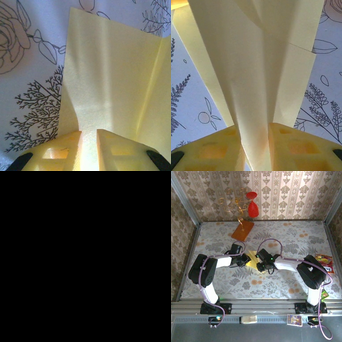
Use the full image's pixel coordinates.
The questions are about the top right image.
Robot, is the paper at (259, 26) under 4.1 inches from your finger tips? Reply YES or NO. YES.
